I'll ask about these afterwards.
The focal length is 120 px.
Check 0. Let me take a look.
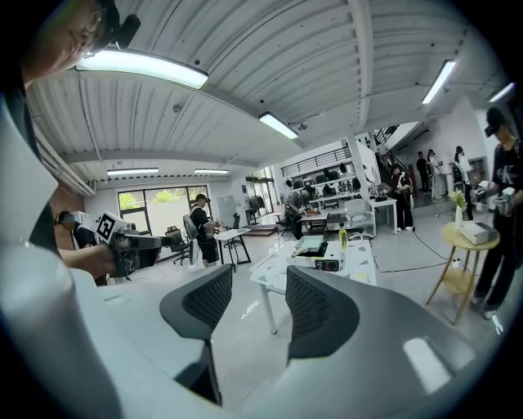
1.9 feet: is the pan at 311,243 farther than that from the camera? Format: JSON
{"result": true}
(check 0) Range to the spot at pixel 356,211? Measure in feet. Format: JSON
{"result_ft": 7.8}
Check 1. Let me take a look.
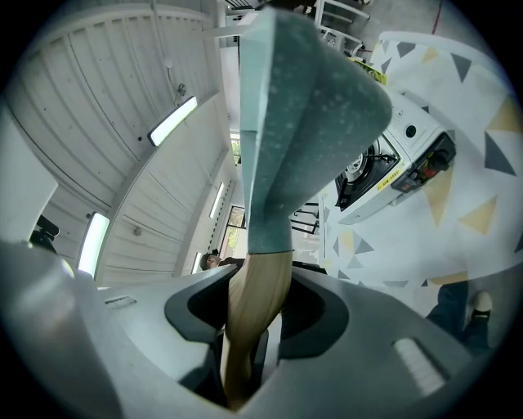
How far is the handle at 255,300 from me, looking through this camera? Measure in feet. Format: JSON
{"result_ft": 0.2}
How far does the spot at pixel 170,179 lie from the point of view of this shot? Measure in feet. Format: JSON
{"result_ft": 6.6}
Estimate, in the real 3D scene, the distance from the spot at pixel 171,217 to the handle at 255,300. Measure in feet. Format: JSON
{"result_ft": 9.2}
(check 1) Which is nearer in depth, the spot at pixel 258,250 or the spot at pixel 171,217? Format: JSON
{"result": "spot at pixel 258,250"}
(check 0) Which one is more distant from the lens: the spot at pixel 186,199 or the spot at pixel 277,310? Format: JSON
{"result": "spot at pixel 186,199"}
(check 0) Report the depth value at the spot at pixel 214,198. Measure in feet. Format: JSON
{"result_ft": 17.5}
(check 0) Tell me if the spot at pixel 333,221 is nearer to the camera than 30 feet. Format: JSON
{"result": true}
